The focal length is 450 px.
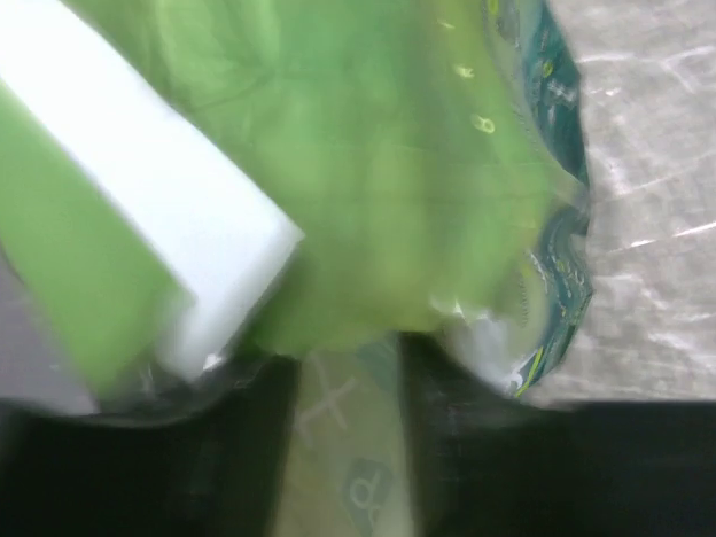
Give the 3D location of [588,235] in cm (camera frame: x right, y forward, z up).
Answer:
(15.1, 29.3, 2.1)

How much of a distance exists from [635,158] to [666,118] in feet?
0.103

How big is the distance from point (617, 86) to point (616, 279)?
12.7cm

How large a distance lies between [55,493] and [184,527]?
0.030 m

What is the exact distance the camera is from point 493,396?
0.081 m

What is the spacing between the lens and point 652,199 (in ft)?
0.935

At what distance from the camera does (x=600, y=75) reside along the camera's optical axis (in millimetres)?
295

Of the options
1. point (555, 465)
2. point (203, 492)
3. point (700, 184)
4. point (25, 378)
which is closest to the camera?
point (555, 465)

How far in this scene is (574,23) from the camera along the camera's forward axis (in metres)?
0.299

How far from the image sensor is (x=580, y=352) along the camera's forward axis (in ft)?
0.955

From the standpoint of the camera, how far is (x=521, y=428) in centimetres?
4.1

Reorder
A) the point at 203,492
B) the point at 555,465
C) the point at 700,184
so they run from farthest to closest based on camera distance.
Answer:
the point at 700,184, the point at 203,492, the point at 555,465

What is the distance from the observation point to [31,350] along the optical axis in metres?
0.393

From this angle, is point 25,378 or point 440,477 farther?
point 25,378

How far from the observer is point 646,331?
283 mm

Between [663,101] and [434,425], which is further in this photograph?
[663,101]

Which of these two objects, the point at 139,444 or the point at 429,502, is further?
the point at 429,502

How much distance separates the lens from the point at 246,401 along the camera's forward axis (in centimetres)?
8.3

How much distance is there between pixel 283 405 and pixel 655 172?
0.940ft

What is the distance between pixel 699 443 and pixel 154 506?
0.057 meters

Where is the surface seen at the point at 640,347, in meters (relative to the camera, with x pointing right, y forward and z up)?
(0.181, 0.284, -0.050)

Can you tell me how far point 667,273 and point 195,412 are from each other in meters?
0.308

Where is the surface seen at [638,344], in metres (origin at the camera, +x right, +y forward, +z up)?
(0.180, 0.284, -0.049)
